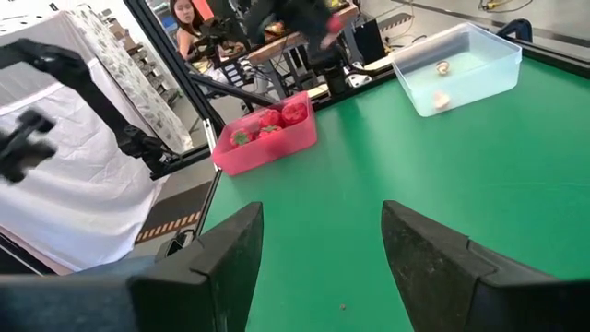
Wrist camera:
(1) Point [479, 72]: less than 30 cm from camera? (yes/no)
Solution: no
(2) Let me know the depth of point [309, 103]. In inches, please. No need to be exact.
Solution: about 29 in
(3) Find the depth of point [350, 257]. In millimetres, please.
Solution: about 408 mm
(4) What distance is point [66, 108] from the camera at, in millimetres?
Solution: about 2490 mm
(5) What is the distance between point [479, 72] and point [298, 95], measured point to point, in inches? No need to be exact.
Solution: about 16 in
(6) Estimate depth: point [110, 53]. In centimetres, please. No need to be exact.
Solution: about 322 cm
